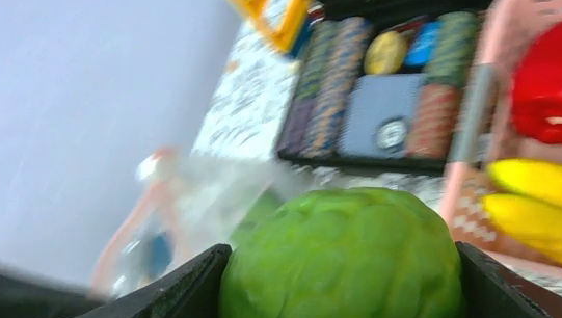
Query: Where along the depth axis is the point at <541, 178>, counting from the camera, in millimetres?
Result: Approximately 293 mm.
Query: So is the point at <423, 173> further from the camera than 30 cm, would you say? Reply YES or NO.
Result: YES
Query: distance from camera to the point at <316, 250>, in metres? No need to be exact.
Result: Looks like 0.10 m.
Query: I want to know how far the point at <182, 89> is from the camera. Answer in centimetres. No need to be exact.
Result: 90 cm, roughly.
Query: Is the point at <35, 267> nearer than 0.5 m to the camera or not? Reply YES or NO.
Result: NO
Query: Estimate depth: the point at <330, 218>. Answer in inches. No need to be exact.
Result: Close to 4 in.
